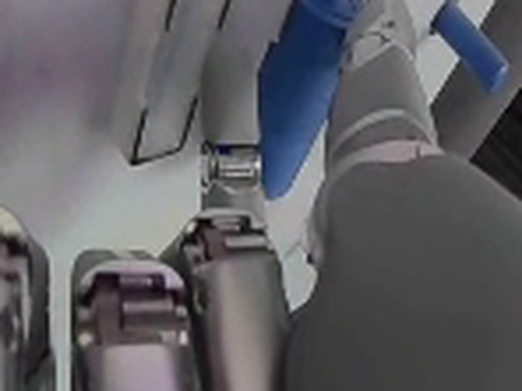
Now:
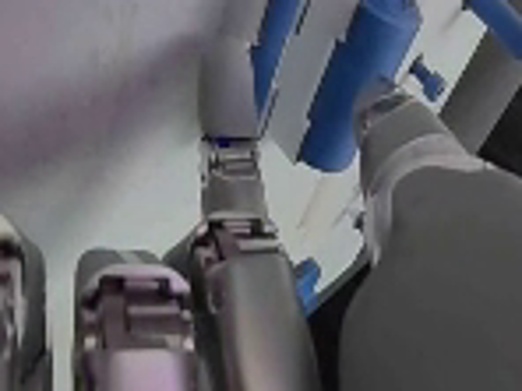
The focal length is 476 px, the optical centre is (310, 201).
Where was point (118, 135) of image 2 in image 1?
[1, 129]
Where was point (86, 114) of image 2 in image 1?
out of view
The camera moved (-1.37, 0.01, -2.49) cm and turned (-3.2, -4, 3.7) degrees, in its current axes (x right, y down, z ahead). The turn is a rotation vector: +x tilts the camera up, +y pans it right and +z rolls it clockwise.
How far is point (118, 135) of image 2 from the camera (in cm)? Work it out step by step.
Same point in image 1: (1, 129)
Lens distortion: too large to triangulate
Depth by eye ≈ 13.1 cm
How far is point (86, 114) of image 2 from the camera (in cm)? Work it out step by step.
Same point in image 1: out of view, so can't triangulate
Depth by eye ≈ 11.6 cm
